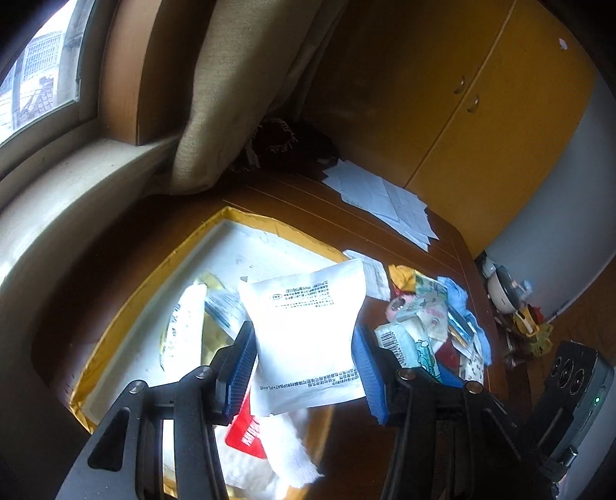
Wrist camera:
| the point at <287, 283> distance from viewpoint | 0.13m. |
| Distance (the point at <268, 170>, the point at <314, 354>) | 0.43m. |
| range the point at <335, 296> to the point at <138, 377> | 0.19m. |
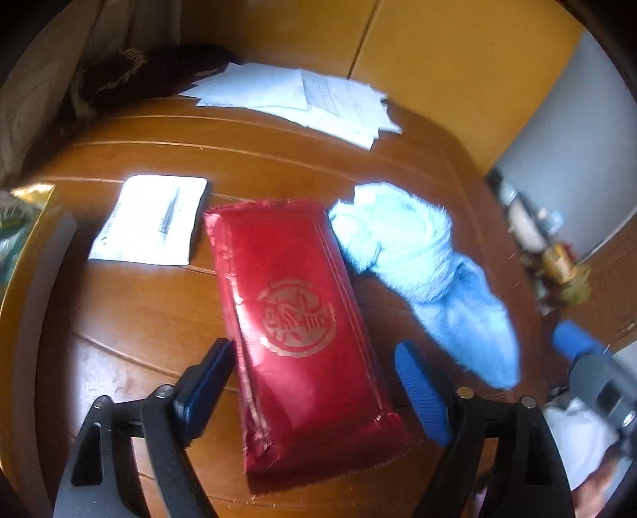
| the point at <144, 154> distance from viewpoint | 0.18m. |
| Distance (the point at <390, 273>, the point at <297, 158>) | 0.15m. |
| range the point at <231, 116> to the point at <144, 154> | 0.11m. |
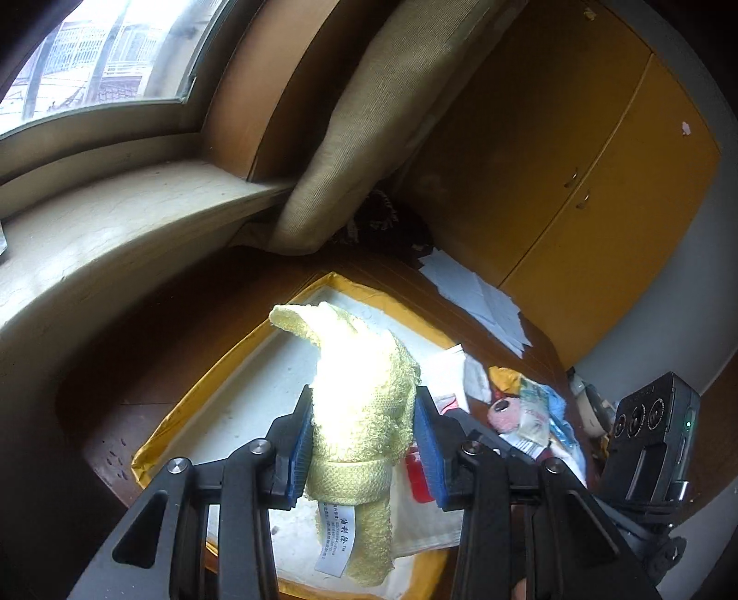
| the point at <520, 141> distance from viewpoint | 0.54m. |
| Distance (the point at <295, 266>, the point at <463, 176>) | 0.54m. |
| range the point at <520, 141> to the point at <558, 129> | 0.13m. |
